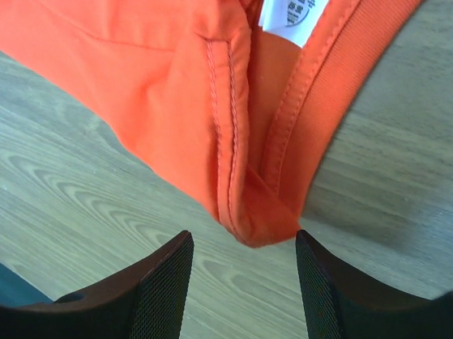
side offset from the jaws to the white tag ... 2.0cm right
the white tag offset from the fingertips along pointing direction ... 5.5cm
